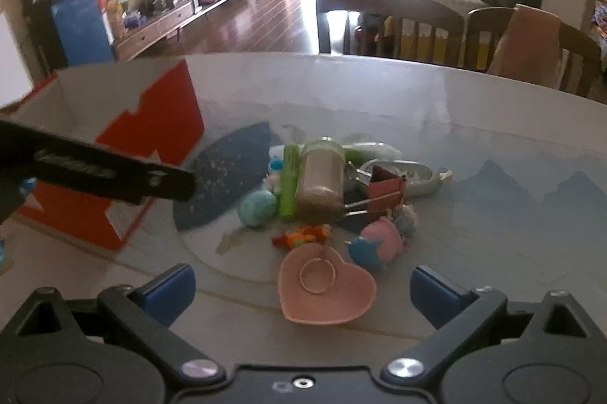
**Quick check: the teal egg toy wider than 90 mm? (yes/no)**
no

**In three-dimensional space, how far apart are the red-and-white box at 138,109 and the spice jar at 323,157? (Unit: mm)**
191

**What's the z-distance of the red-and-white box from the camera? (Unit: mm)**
315

